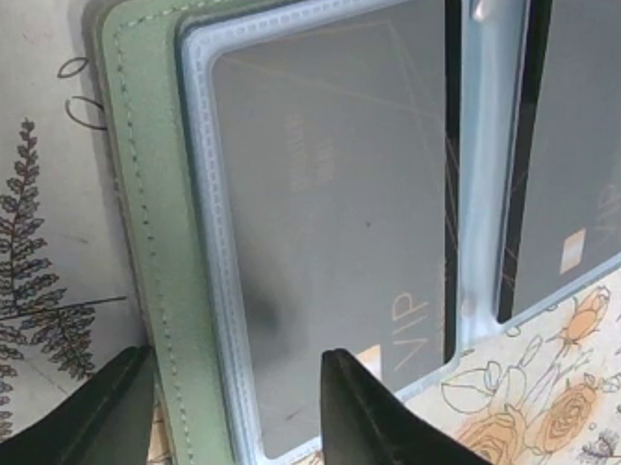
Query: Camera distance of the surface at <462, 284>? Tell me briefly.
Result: Relative to the camera, the surface at <462, 284> sits at a depth of 18.4 cm.
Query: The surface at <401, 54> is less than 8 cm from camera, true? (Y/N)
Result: N
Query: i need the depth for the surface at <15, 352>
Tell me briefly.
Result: The range from the camera to the surface at <15, 352> is 13.1 cm.
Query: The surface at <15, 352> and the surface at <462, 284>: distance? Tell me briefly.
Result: Measured in 3D, the distance from the surface at <15, 352> to the surface at <462, 284> is 10.0 cm.
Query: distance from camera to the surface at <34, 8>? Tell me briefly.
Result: Measured from the camera, the surface at <34, 8> is 11.2 cm away.
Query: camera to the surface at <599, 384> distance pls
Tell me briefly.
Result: The camera sees the surface at <599, 384> at a depth of 26.8 cm.
